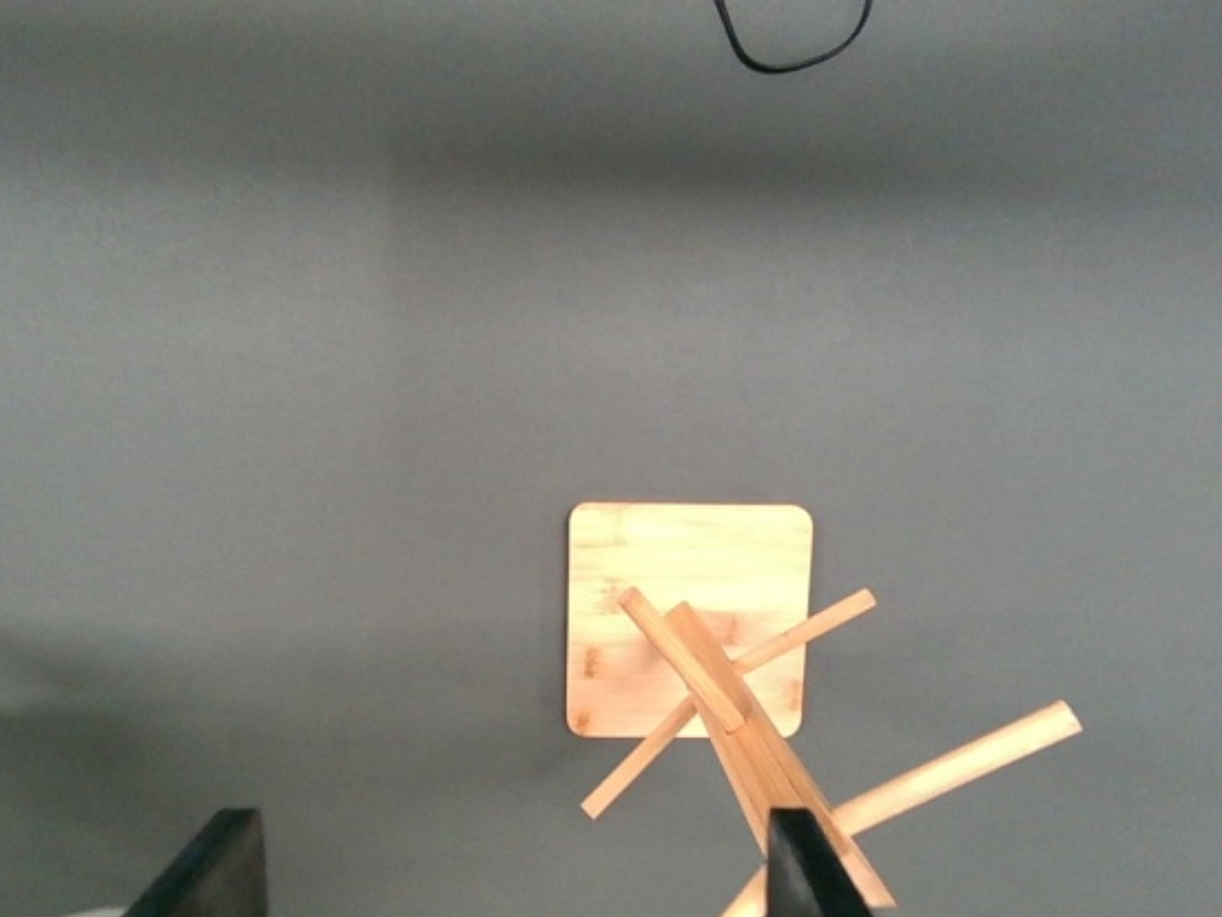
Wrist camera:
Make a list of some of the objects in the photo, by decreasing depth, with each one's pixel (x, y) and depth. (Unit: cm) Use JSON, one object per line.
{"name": "square wooden board", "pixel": [744, 568], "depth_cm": 57.3}
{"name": "wooden stick", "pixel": [658, 738], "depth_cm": 44.5}
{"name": "wooden stick", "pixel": [713, 696], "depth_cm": 35.3}
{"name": "wooden stick", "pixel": [1054, 723], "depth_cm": 24.8}

